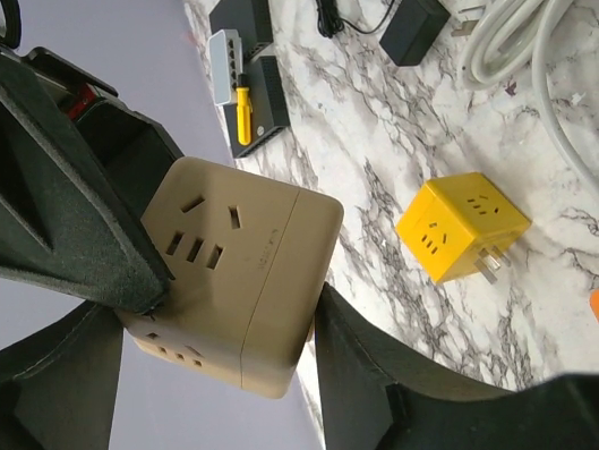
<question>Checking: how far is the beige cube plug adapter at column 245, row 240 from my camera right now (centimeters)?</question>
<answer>13.0 centimeters</answer>
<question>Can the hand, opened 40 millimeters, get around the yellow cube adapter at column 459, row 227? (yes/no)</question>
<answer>No</answer>
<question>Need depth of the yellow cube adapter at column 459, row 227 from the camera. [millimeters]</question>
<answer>312 millimeters</answer>
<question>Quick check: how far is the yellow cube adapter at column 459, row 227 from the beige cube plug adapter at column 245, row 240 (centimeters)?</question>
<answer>23.8 centimeters</answer>
